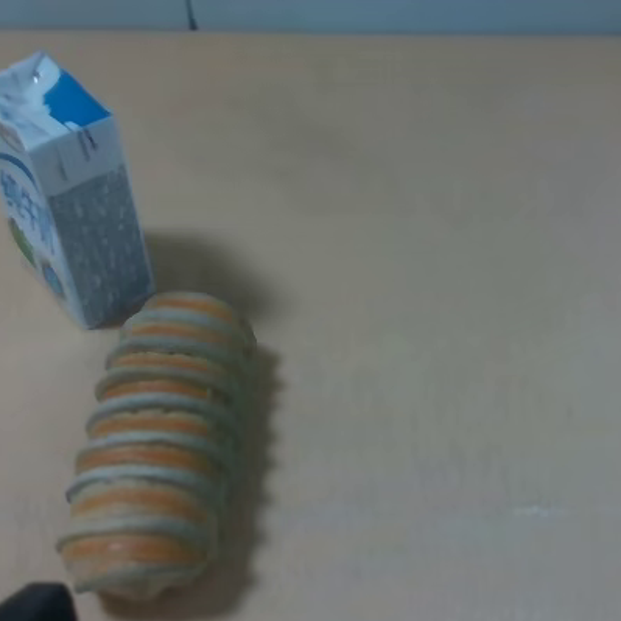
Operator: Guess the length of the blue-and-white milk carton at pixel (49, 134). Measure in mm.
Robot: Probably 134 millimeters.
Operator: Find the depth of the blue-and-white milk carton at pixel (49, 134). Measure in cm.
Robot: 39.5 centimeters from the camera.
